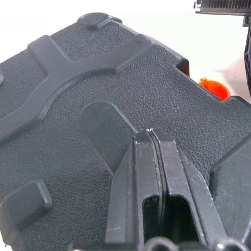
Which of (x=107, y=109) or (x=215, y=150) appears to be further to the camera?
(x=107, y=109)

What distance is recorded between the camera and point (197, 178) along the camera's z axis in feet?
0.211

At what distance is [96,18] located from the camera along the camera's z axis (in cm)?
16.4

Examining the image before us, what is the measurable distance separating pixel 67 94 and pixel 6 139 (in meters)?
0.045

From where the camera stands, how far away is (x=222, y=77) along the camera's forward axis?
6.76 inches

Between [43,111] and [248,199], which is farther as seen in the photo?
[43,111]

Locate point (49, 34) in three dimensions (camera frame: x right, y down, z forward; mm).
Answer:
(-85, -102, 233)

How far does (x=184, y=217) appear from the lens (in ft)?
0.189

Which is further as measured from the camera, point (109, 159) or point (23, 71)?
point (23, 71)

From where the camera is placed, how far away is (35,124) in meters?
0.127

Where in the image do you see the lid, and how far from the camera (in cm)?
(70, 104), 12.9 cm

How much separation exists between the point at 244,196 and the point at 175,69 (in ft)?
0.258

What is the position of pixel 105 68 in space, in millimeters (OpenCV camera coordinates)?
(-13, -37, 135)

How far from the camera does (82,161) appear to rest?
10.7 cm

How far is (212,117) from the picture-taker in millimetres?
104

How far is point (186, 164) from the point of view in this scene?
0.070 m

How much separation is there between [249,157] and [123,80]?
0.081 m

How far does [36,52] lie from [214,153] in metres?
0.146
